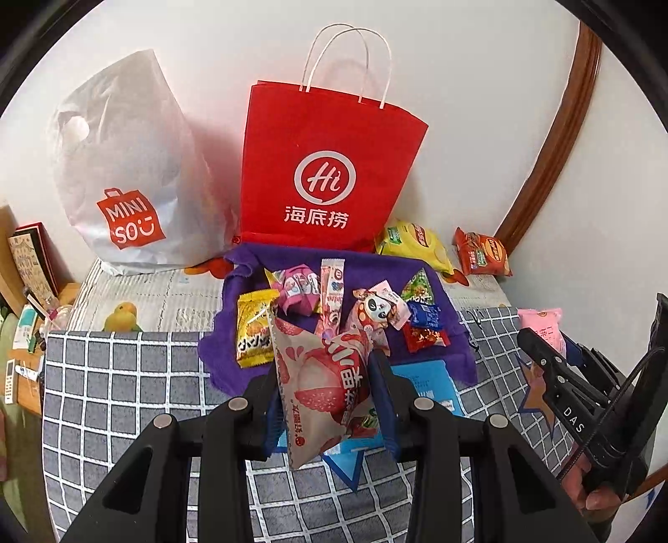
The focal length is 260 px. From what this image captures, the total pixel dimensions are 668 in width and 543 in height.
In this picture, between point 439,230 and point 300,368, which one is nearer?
point 300,368

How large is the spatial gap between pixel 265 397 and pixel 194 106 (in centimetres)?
43.3

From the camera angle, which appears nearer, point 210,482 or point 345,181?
point 210,482

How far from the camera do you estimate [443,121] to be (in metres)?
0.383

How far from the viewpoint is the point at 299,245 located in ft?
1.326

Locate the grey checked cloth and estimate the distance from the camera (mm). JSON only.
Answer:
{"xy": [125, 397], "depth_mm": 210}

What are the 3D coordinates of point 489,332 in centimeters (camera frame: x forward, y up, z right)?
(42.4, -8.2, 31.0)

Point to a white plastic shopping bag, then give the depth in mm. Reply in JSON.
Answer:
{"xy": [121, 180], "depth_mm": 202}

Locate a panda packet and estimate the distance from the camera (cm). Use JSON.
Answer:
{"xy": [376, 313], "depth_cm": 31.2}

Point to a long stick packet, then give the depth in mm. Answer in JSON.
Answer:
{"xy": [332, 288], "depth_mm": 293}

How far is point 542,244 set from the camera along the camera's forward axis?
1.693 ft

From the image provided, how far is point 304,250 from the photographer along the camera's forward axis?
0.401 m

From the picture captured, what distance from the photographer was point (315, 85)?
31.2 centimetres

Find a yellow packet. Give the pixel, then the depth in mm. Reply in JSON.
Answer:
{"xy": [253, 330], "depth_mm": 257}

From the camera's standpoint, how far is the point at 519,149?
43.4cm

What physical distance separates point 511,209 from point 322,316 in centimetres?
65.3

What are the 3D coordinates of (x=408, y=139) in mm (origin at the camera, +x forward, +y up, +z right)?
(283, 198, 103)

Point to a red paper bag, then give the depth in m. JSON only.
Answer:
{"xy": [330, 176], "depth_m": 0.323}

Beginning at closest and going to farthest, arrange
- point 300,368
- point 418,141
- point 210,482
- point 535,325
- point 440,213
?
1. point 210,482
2. point 300,368
3. point 535,325
4. point 418,141
5. point 440,213

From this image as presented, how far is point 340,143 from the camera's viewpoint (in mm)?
287

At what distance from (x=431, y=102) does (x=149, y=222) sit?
503mm

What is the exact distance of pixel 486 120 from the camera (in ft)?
1.246

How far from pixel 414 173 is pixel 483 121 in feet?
0.686
